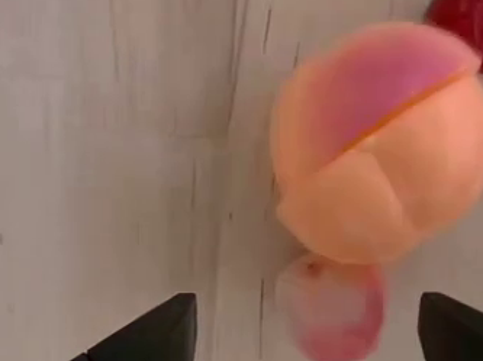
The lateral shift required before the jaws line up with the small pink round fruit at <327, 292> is 0.5 cm to the right.
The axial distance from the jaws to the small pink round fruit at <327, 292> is 1.8 cm.
